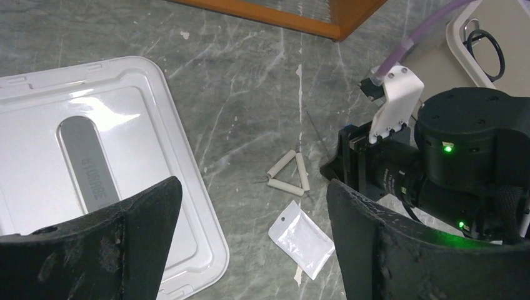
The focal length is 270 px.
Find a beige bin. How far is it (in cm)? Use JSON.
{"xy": [442, 64], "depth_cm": 38.2}
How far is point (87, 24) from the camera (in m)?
0.330
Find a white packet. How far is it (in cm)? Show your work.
Location: (295, 234)
Endpoints: (278, 216), (325, 261)
Apparent span = sqrt((325 - 278)**2 + (261 - 216)**2) = 65 px
Physical span ~ 9.4 cm
Distance from the camera = focal length * physical span / apparent span = 270 * 9.4 / 65 = 39.0 cm
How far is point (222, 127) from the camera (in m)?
0.366
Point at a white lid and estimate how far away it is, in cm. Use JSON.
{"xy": [113, 90], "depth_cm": 31.5}
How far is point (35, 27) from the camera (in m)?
0.309
